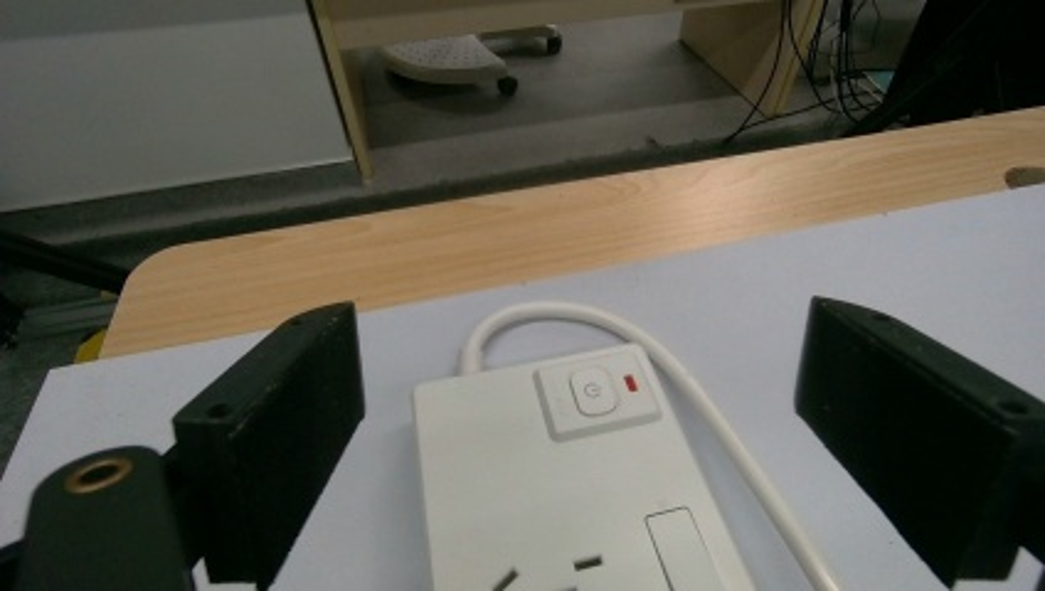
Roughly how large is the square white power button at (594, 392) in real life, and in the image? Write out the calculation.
Actual span ≈ 1.6 cm
Edges: (587, 370), (601, 412)
Span in the image = √((601 − 587)² + (412 − 370)²) = 44 px
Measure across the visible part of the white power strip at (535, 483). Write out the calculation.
Actual span ≈ 8.4 cm
Edges: (426, 496), (695, 466)
Span in the image = √((695 − 426)² + (496 − 466)²) = 271 px
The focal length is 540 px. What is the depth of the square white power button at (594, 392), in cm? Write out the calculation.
Distance = focal length × actual span / span in the image = 540 × 1.6 / 44 = 19.6 cm
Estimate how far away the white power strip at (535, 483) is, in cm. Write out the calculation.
Distance = focal length × actual span / span in the image = 540 × 8.4 / 271 = 16.7 cm
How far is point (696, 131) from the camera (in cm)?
148.3
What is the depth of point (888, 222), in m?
0.282
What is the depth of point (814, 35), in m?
1.512
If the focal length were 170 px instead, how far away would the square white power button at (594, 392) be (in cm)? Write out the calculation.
Distance = focal length × actual span / span in the image = 170 × 1.6 / 44 = 6.2 cm
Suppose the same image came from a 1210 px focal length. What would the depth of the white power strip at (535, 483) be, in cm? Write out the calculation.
Distance = focal length × actual span / span in the image = 1210 × 8.4 / 271 = 37.5 cm
